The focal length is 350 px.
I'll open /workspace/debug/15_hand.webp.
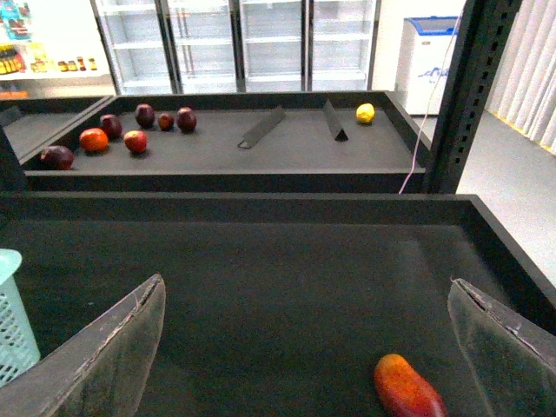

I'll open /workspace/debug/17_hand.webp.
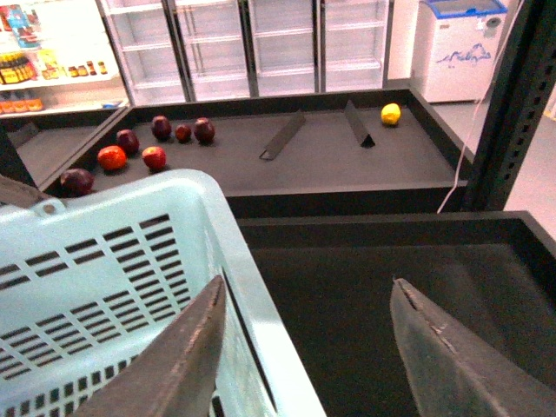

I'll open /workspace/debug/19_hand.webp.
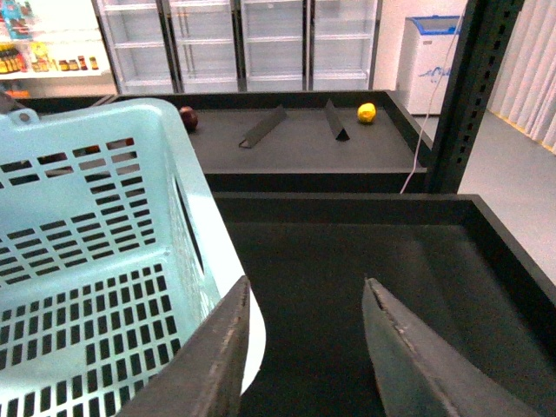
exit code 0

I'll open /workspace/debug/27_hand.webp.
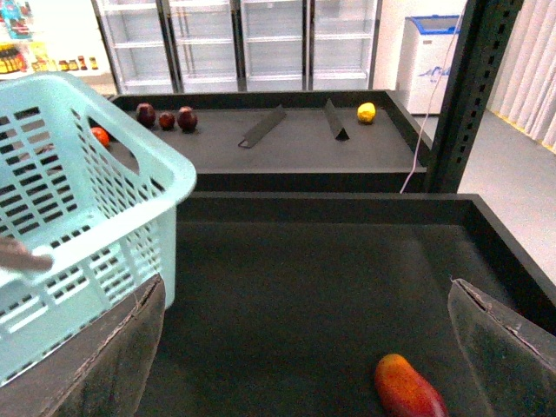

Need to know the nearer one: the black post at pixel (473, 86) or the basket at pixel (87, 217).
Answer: The basket
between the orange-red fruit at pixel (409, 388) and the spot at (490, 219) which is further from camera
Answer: The spot at (490, 219)
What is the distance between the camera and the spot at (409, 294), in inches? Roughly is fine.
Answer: 25 inches
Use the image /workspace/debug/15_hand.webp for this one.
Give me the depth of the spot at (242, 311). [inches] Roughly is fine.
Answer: 24 inches
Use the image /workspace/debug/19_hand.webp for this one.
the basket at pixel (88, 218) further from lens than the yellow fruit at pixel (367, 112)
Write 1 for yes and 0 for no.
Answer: 0
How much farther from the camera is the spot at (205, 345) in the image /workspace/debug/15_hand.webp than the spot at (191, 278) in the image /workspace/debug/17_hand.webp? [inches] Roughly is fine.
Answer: 8 inches
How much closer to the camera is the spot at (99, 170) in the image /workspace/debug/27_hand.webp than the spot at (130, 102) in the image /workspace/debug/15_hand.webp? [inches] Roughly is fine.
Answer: 43 inches
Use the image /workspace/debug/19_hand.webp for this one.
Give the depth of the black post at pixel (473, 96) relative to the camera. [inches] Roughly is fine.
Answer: 26 inches
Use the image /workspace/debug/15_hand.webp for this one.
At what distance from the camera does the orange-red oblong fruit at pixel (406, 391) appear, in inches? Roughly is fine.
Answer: 17 inches
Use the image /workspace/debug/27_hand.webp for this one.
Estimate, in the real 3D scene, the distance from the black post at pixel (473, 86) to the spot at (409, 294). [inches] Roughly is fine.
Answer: 16 inches
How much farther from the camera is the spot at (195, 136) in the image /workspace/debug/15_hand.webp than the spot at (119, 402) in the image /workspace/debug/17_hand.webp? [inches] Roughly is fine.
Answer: 48 inches
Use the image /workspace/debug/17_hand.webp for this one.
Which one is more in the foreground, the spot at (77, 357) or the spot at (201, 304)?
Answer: The spot at (201, 304)
